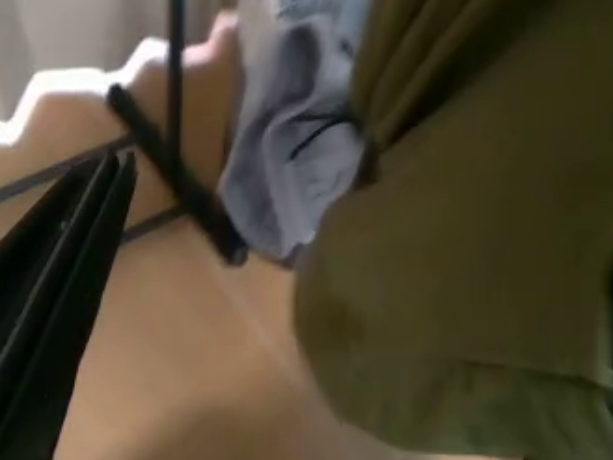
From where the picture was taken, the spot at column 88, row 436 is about 0.77m away.
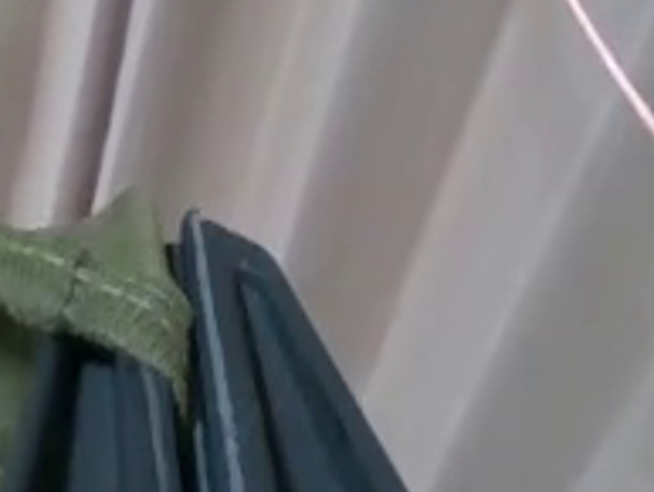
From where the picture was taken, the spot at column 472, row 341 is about 0.88m away.
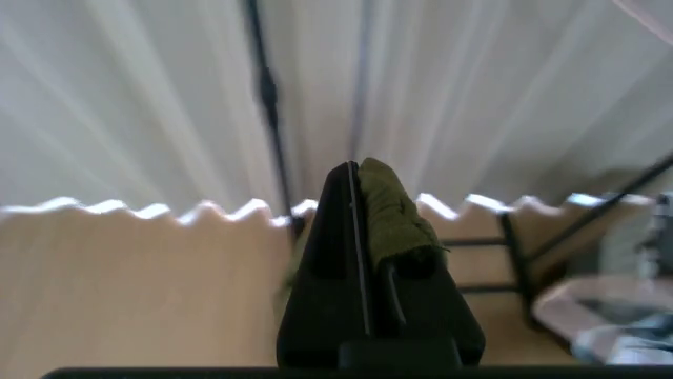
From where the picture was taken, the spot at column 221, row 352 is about 1.03m away.
